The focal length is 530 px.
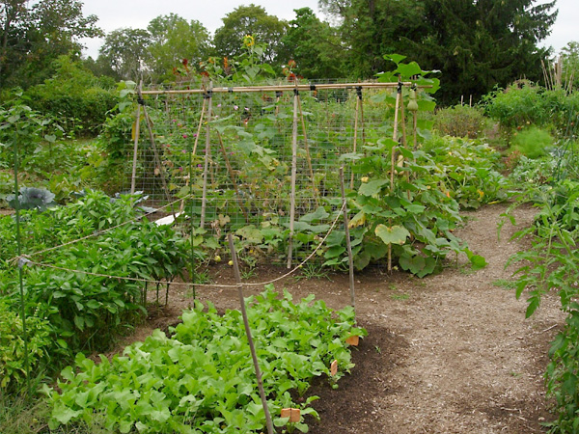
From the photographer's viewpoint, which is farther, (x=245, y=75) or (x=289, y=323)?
(x=245, y=75)

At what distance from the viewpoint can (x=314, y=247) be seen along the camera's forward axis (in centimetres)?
539

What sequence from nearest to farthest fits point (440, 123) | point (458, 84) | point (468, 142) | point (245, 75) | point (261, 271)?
1. point (261, 271)
2. point (245, 75)
3. point (468, 142)
4. point (440, 123)
5. point (458, 84)

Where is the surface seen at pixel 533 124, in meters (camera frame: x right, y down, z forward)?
(5.64, -2.13, 12.32)

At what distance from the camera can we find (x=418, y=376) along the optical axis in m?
3.47

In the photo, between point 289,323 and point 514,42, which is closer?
point 289,323

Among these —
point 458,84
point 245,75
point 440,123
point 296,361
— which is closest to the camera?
point 296,361

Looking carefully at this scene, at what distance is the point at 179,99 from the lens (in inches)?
271

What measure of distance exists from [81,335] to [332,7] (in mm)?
28599

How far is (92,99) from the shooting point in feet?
58.4

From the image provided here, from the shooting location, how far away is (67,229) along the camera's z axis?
4.13 m

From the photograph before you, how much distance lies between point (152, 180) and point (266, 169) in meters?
2.02

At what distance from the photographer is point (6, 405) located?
2.72m

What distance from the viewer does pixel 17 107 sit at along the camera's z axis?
7328 millimetres

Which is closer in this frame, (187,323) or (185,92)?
(187,323)

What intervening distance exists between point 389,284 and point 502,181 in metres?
3.83

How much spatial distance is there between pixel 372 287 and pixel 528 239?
7.73 feet

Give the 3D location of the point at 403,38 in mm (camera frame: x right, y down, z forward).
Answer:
(5533, -8661, 25750)

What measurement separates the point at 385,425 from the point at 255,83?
15.8 feet

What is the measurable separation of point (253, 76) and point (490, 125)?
29.3 feet

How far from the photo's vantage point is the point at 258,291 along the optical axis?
4.91 m

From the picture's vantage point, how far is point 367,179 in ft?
18.3

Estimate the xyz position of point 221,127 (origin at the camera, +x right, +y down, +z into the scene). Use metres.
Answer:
(-0.67, -0.88, 5.23)
